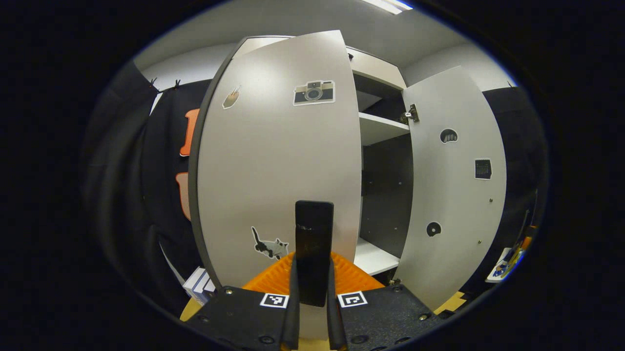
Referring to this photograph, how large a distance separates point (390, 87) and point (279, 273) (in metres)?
0.228

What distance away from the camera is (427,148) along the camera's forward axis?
0.124 m

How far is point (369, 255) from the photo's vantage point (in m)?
0.176

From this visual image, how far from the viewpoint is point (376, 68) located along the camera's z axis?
5.02 inches

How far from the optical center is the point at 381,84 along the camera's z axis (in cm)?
13.3

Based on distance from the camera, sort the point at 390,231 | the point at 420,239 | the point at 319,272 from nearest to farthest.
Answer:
the point at 319,272 → the point at 420,239 → the point at 390,231

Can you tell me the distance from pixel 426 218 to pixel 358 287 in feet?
0.374

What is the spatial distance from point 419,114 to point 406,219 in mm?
137

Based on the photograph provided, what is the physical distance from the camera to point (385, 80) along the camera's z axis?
0.129 m

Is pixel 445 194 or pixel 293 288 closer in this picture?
pixel 293 288

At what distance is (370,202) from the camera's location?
0.771ft

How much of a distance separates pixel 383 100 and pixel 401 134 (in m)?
0.069

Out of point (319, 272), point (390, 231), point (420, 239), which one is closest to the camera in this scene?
point (319, 272)

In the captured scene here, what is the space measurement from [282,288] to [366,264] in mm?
128

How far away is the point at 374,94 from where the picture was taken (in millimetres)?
158

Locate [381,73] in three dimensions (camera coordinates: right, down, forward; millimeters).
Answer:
(81, -137, 128)

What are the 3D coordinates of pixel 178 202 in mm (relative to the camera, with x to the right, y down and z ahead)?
(-278, 59, 236)

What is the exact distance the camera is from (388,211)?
0.193m

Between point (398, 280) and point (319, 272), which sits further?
point (398, 280)

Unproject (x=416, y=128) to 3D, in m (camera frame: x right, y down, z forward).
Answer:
(0.114, -0.060, 0.134)

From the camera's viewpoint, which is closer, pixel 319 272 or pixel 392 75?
pixel 319 272

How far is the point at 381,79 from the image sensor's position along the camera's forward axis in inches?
5.04

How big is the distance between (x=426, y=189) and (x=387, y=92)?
0.443ft
